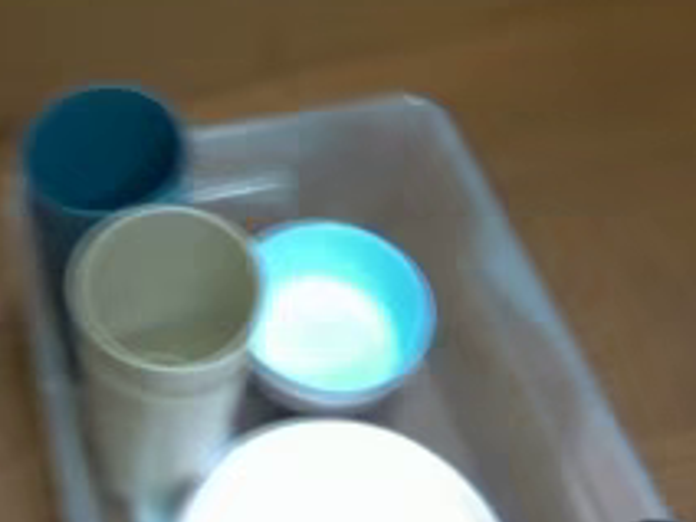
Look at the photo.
which is nearer, point (201, 80) or point (290, 257) Point (290, 257)
Can you tell if point (106, 205) is more than 300 mm away from the camera? Return a boolean. True
Am I right that point (113, 146) is closer to the camera than point (172, 372), or not? Return a boolean. False
